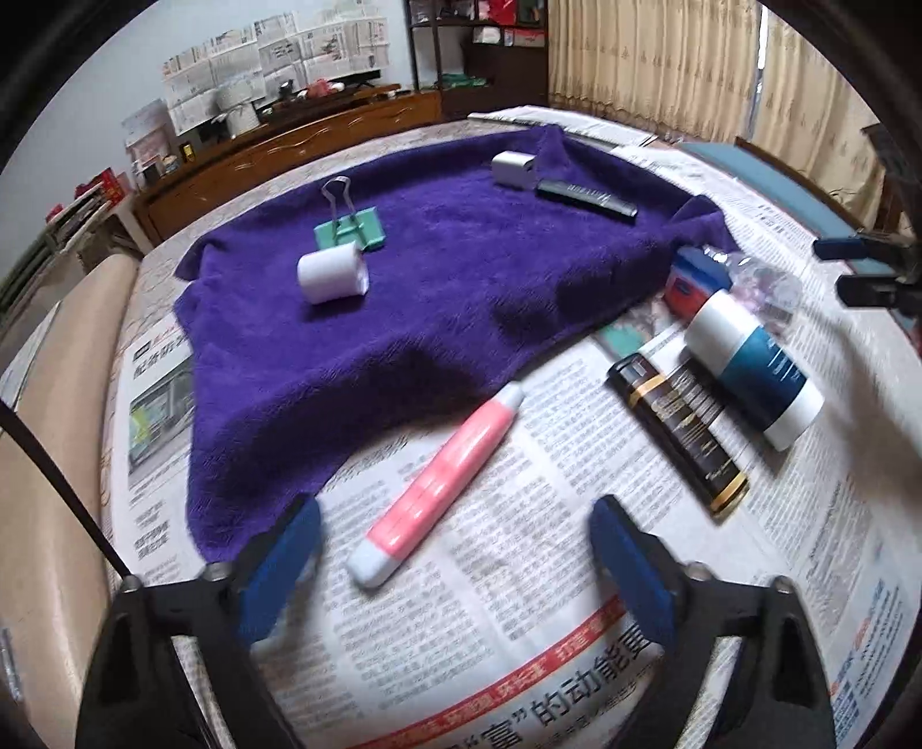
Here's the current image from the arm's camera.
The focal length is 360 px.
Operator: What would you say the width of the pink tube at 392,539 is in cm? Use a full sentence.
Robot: A gripper closing on the pink tube at 392,539 needs an opening of about 1.4 cm.
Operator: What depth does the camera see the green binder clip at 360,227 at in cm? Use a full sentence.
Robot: The depth of the green binder clip at 360,227 is 20.0 cm.
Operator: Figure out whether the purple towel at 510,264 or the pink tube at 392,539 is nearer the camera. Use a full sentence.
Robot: In the depth comparison of the pink tube at 392,539 and the purple towel at 510,264, the closer one is the pink tube.
